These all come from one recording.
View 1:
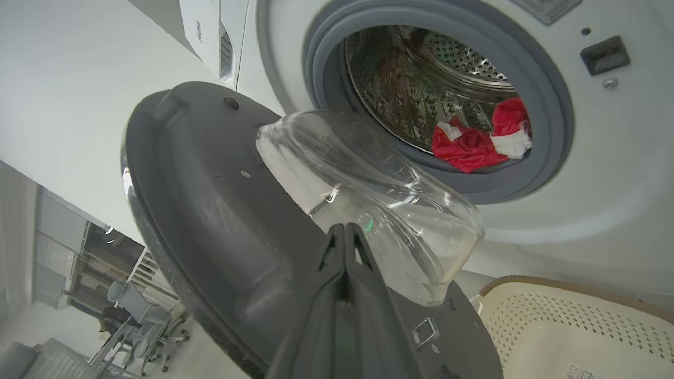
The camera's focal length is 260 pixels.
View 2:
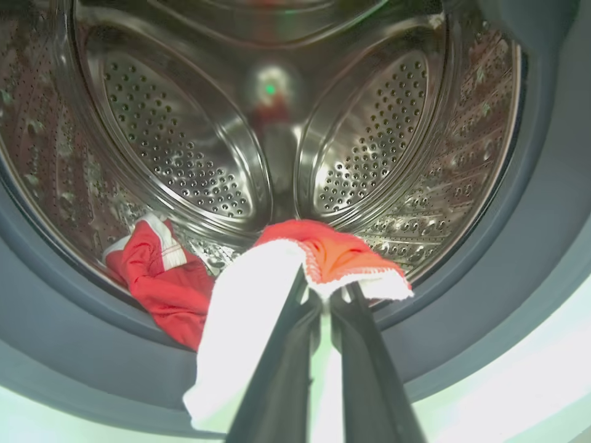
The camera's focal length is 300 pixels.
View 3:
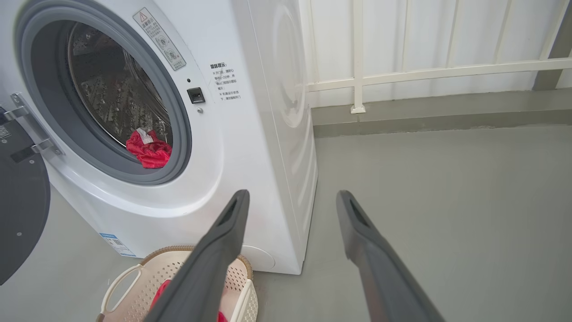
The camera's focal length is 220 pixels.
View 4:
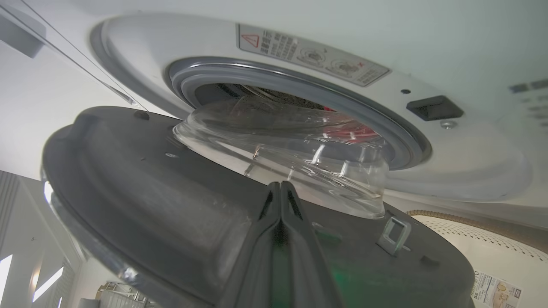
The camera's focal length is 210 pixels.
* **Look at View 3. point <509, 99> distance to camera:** 977 mm.
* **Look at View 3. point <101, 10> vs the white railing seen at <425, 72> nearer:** Point <101, 10>.
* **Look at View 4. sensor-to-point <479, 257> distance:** 433 mm.
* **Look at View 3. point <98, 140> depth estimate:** 487 mm.
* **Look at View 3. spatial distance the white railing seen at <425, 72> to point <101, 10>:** 1197 mm.
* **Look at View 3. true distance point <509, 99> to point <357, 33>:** 771 mm.
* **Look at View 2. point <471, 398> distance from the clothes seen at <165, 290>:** 223 mm.
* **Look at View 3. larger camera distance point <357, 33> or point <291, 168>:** Point <357, 33>.
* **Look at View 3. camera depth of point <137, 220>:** 533 mm.
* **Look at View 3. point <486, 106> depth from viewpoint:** 963 mm.
